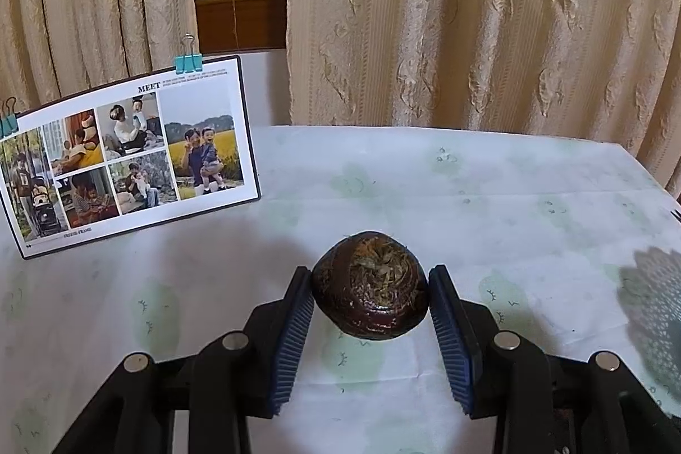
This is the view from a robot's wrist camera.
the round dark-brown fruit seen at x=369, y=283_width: 3.9cm
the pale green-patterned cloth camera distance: 31.8cm
